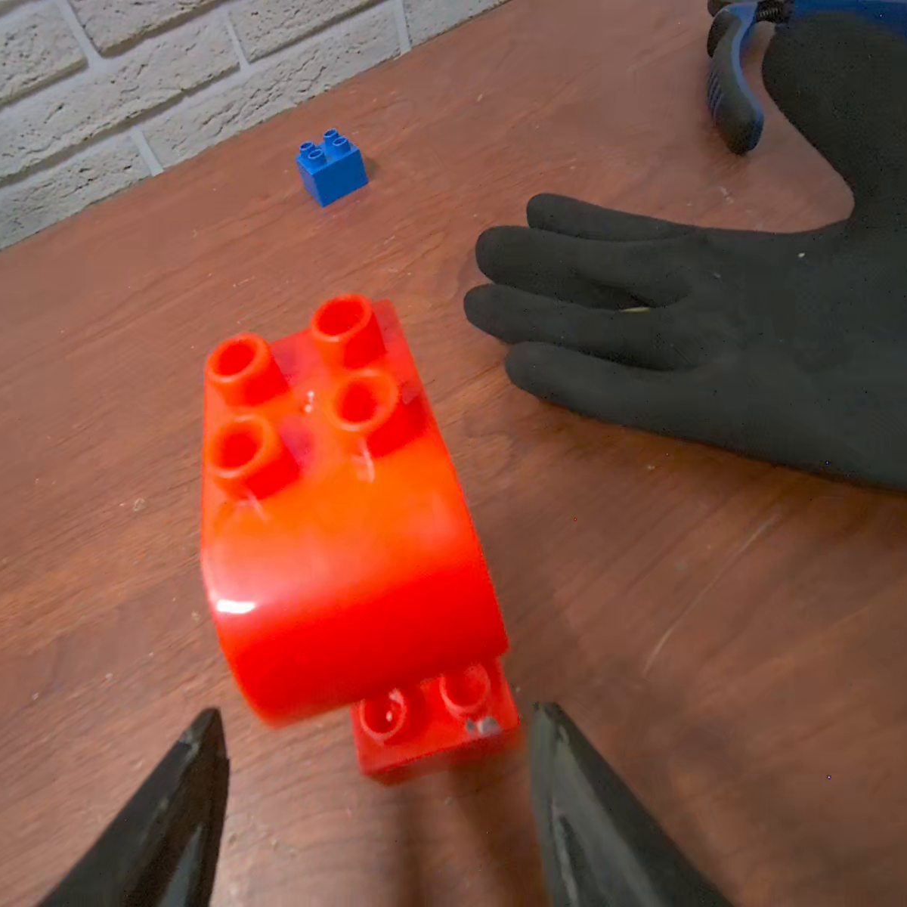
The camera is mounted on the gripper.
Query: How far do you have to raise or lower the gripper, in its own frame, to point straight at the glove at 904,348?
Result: Up: 4.9 cm.
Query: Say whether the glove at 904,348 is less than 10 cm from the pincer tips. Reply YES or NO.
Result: NO.
